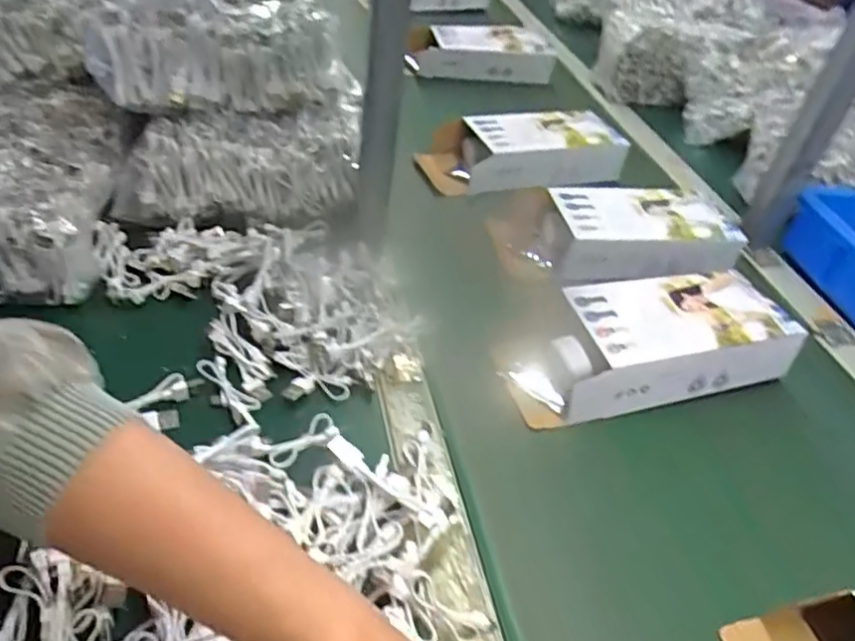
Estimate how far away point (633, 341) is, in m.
0.52
